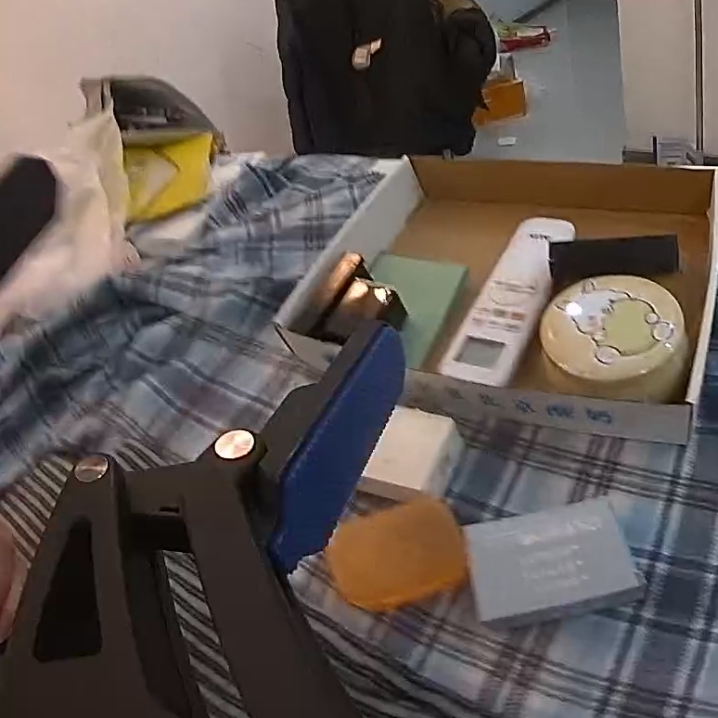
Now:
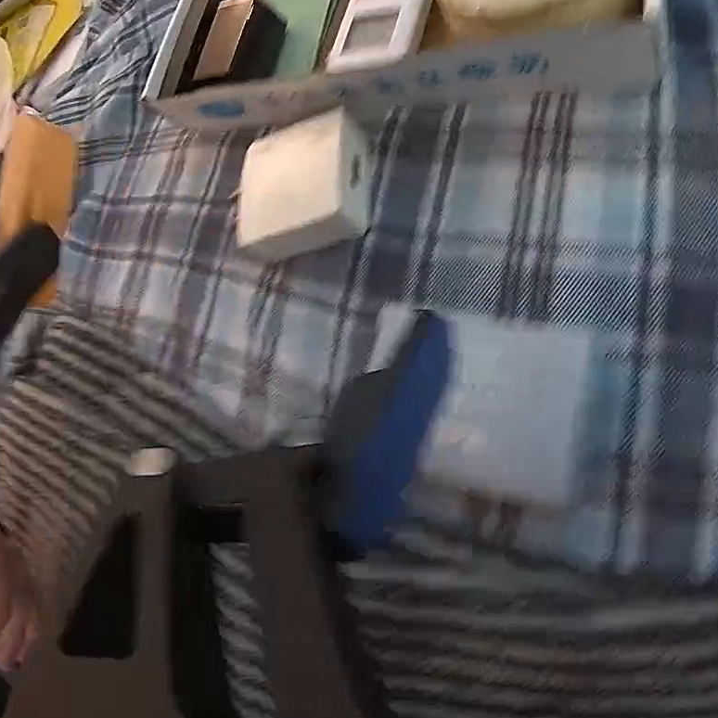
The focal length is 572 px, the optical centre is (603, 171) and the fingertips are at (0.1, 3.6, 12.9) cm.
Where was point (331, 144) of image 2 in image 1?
[437, 439]
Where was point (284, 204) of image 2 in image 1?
[383, 463]
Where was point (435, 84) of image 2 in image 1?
[526, 411]
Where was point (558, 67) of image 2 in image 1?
[618, 422]
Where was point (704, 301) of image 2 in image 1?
[689, 589]
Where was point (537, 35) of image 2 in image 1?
[608, 401]
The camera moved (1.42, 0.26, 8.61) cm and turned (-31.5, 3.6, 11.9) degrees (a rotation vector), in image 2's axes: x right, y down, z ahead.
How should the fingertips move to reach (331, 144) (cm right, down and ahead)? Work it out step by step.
In image 1: (437, 439)
Lens distortion: too large to triangulate
Depth ≈ 18.8 cm
Right of the camera ≈ -9.7 cm
Down from the camera ≈ -1.0 cm
From the fingertips = (right, down, depth) − fingertips = (-9.7, -1.0, 18.8) − (0.1, 3.6, 12.9) = (-9.8, -4.6, 5.9) cm
Is that point where the fingertips would close? no
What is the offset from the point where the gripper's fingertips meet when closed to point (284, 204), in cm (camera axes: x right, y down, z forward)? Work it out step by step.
In image 1: (383, 463)
Lens distortion: too large to triangulate
Depth ≈ 18.1 cm
Right of the camera ≈ -11.4 cm
Down from the camera ≈ 1.2 cm
From the fingertips = (right, down, depth) − fingertips = (-11.4, 1.2, 18.1) − (0.1, 3.6, 12.9) = (-11.5, -2.4, 5.2) cm
Is that point where the fingertips would close? no
